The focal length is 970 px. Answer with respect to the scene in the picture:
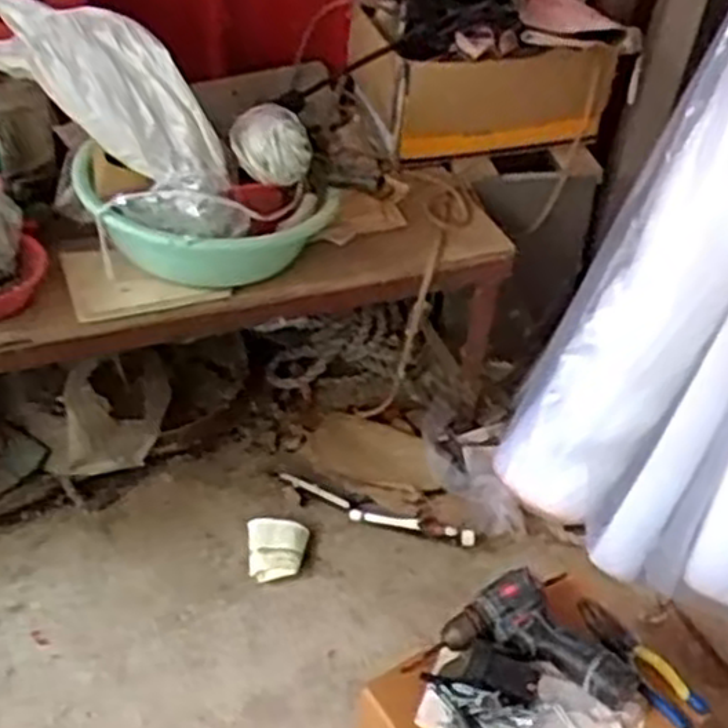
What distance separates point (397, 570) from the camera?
1.499 metres

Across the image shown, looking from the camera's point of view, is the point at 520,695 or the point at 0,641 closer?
the point at 520,695

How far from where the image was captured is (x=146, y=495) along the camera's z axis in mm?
1609

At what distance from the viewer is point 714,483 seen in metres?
1.427

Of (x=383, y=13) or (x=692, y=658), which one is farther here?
(x=383, y=13)

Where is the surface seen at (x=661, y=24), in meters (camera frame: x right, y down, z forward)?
(0.516, -0.590, 1.710)

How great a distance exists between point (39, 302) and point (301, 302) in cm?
36.5

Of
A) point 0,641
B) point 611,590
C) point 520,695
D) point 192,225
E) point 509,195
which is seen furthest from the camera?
point 509,195

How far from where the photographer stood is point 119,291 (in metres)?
1.357

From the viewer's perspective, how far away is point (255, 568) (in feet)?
4.785

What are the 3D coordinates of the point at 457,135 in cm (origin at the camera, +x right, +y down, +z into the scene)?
(15.6, -38.3, 164.2)

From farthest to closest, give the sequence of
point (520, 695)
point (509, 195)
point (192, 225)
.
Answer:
point (509, 195) > point (192, 225) > point (520, 695)

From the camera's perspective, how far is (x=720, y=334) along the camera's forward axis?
141.7 cm

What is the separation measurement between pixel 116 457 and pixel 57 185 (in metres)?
0.439

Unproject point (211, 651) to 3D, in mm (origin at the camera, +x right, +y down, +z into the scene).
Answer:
(-217, 409, 1379)

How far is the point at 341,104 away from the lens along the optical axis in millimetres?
1698

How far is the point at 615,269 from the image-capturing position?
1.494 m

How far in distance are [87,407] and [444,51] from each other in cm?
83.4

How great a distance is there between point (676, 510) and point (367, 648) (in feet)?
1.625

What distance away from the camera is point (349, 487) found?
5.223ft

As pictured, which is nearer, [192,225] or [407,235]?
[192,225]

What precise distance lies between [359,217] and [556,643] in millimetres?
706

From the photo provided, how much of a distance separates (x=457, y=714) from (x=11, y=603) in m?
0.711
